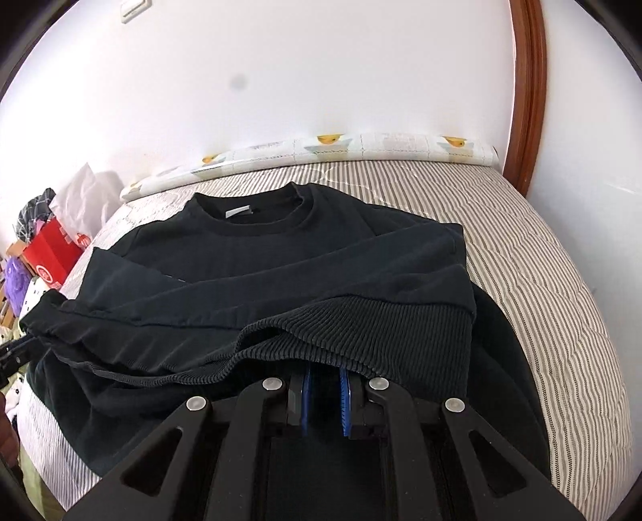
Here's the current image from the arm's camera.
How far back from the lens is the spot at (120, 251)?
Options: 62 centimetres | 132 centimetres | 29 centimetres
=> 29 centimetres
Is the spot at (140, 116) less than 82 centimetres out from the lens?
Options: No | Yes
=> Yes
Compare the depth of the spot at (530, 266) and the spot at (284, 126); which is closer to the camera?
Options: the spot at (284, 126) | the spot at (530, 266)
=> the spot at (530, 266)
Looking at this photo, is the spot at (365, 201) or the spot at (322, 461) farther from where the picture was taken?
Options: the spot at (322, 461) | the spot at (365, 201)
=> the spot at (365, 201)
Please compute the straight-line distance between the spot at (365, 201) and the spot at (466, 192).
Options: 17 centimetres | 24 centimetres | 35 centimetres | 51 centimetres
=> 17 centimetres
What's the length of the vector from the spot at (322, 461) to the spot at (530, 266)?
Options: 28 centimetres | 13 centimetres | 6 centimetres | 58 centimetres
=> 28 centimetres
